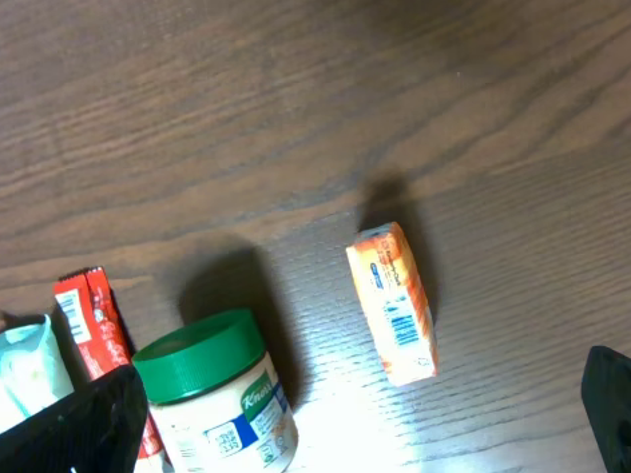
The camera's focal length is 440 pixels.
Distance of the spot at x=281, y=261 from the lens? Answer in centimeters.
26.7
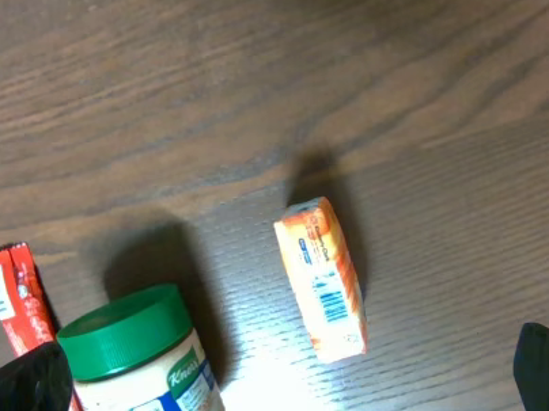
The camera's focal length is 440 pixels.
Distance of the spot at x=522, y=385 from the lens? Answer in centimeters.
9.2
